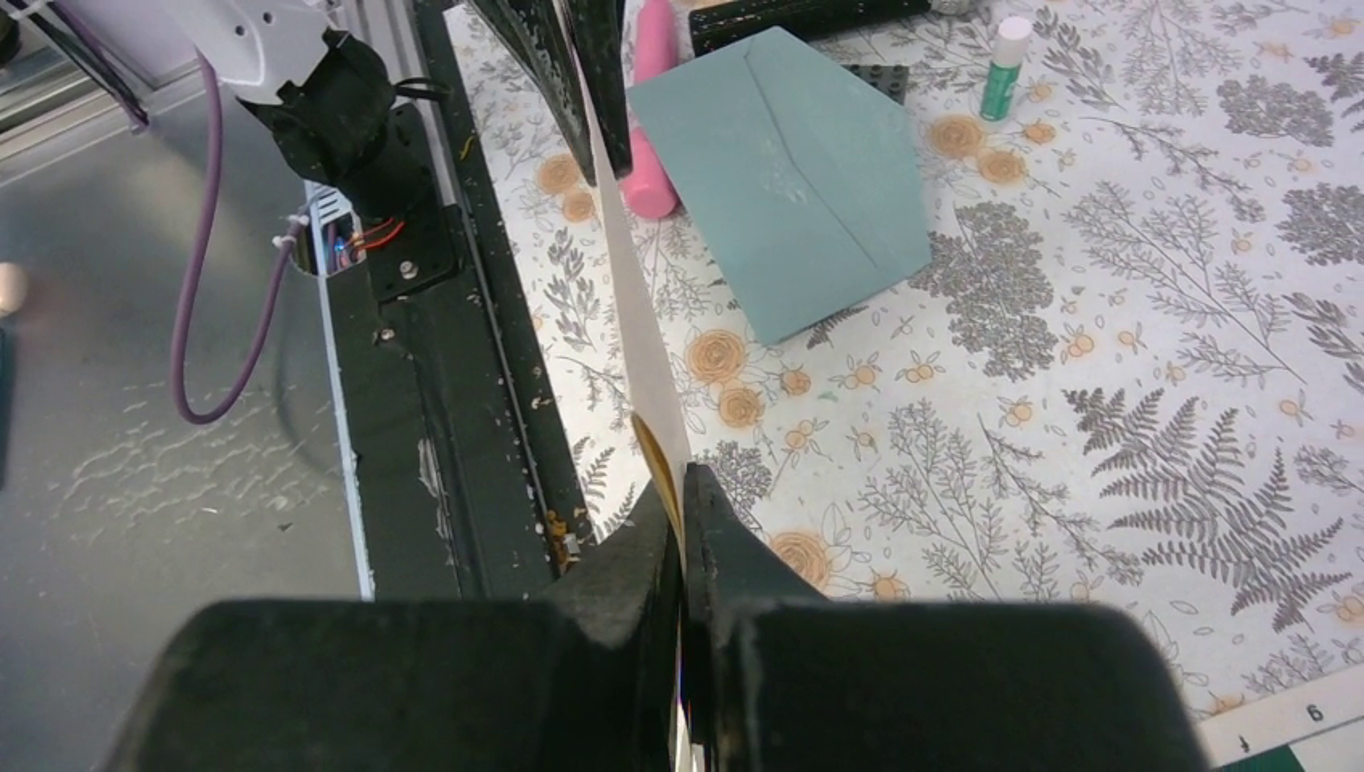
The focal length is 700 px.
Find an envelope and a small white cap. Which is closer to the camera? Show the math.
Envelope: pixel (784, 140), depth ≈ 49.2 cm
Small white cap: pixel (1006, 49), depth ≈ 43.0 cm
Comparison: 43.0 < 49.2
Answer: small white cap
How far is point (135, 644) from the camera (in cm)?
47.4
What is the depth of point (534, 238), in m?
0.54
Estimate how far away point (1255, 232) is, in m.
0.43
